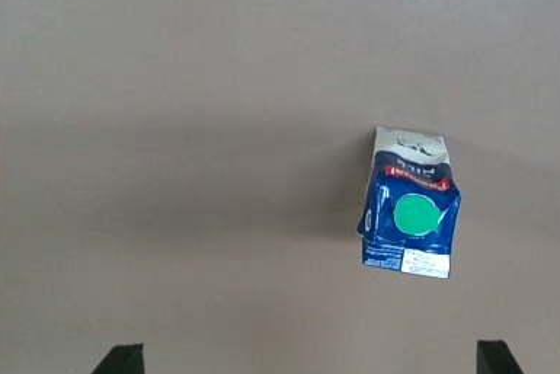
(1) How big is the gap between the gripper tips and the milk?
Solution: 0.280 metres.
